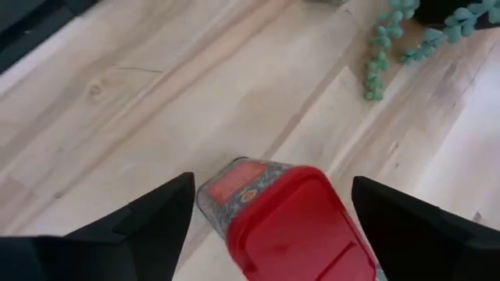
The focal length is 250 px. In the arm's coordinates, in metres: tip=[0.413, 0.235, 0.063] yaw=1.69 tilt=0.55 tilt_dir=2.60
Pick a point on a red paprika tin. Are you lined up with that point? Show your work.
Red paprika tin: at (269, 203)
Spot straight below the gripper: (275, 185)
Error right in the image ≈ -0.012 m
Error up in the image ≈ -0.004 m
Image right, in the arm's axes = (cos(yaw), sin(yaw)) = (cos(1.69), sin(1.69)) = (-0.119, 0.993)
Image up, in the arm's axes = (-sin(yaw), cos(yaw)) = (-0.993, -0.119)
Move = error right × image right + error up × image up = -0.012 × (-0.119, 0.993) + (-0.004) × (-0.993, -0.119) = (0.005, -0.011) m
New position = tip + move = (0.413, 0.235) + (0.005, -0.011) = (0.418, 0.224) m
Distance to move = √(0.005² + (-0.011)²) = 0.012 m
Lined up (within 0.02 m)? 0.012 < 0.02, so yes
